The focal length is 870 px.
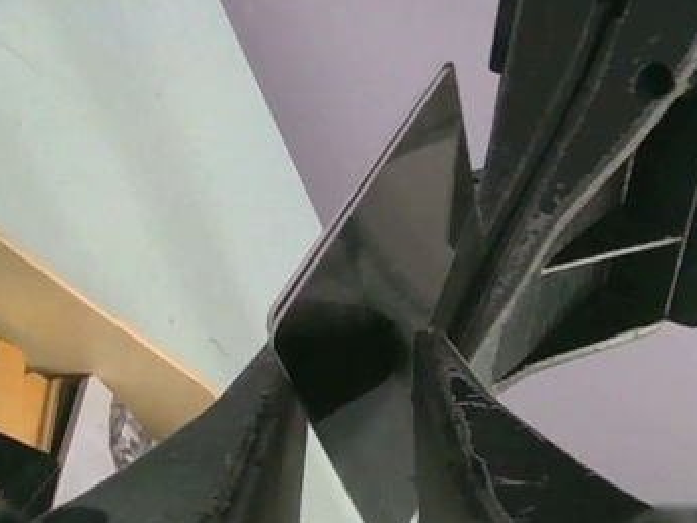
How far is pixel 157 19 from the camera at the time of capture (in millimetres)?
430

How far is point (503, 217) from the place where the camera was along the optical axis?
0.179 m

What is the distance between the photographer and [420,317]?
0.511ft

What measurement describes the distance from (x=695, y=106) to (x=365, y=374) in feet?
0.359

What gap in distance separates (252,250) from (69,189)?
153 millimetres

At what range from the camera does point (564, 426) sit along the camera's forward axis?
0.732 m

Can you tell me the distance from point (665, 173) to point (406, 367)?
91 mm

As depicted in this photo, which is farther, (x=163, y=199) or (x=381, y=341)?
(x=163, y=199)

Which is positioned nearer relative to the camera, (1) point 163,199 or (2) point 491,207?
(2) point 491,207

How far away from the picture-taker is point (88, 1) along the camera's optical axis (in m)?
0.368

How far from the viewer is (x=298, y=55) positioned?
605 mm

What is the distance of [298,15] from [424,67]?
0.306 ft

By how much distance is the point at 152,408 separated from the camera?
0.277 metres

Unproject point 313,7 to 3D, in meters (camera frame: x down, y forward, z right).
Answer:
(-0.173, 0.588, -0.024)

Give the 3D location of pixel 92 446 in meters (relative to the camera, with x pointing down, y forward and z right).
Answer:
(0.053, 0.251, -0.073)

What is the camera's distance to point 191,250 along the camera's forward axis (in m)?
0.395

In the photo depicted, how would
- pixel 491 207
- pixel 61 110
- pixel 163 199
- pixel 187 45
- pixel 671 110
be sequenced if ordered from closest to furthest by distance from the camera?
pixel 491 207
pixel 671 110
pixel 61 110
pixel 163 199
pixel 187 45
